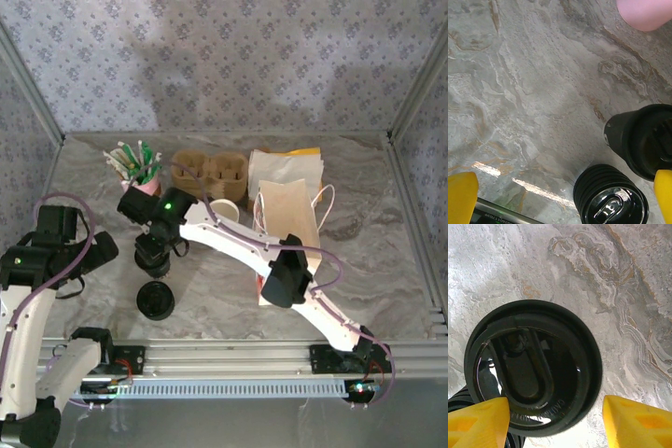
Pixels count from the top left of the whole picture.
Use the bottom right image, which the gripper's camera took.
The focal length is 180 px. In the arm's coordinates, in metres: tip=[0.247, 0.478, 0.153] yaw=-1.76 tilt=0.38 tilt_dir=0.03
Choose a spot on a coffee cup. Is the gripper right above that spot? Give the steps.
Coffee cup: pixel (532, 367)
Where the gripper would land: (557, 397)
Offset right in the image ≈ -0.014 m
Offset up in the image ≈ 0.018 m
Image right, in the arm's axes = (cos(yaw), sin(yaw)) = (cos(-1.76), sin(-1.76)) = (-0.188, -0.982)
Image up, in the arm's axes = (-sin(yaw), cos(yaw)) = (0.982, -0.188)
Move = offset right × image right + offset up × image up = -0.014 × (-0.188, -0.982) + 0.018 × (0.982, -0.188) = (0.020, 0.010) m
Target = tip + move = (0.247, 0.478) + (0.020, 0.010) = (0.267, 0.488) m
Length of the move = √(0.020² + 0.010²) = 0.022 m
Lined up (within 0.02 m)? 0.022 ≥ 0.02, so no
